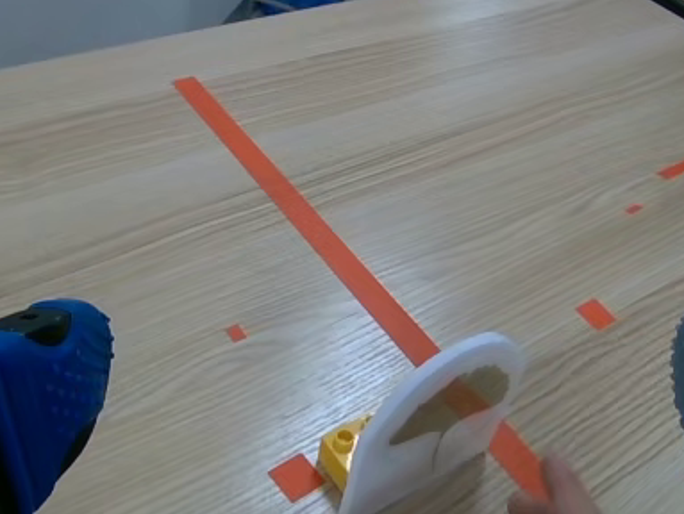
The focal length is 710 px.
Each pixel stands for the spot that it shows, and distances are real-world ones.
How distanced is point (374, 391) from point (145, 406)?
4.54 inches

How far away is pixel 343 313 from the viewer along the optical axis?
1.308 feet

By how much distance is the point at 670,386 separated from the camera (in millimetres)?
393

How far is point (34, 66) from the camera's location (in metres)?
0.53

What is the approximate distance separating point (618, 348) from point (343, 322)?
163mm

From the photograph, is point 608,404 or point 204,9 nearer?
point 608,404

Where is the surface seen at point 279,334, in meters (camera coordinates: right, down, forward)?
(-0.034, 0.043, 0.382)

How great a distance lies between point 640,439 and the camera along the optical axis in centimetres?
36.5

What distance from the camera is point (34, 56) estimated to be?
116.0 centimetres

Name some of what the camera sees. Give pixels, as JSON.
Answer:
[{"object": "studded yellow toy brick", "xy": [345, 452]}]

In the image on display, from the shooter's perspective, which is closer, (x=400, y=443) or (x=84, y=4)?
(x=400, y=443)

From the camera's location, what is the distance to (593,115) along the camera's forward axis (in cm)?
58.9

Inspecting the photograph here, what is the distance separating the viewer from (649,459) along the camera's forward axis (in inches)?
14.05

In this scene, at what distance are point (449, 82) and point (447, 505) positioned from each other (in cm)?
37.8

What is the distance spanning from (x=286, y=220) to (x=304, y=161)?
63 millimetres

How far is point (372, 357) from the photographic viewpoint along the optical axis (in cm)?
37.8

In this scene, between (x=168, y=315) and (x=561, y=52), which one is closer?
(x=168, y=315)

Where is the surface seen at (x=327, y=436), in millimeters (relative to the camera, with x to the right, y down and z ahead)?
(-7, 83, 319)
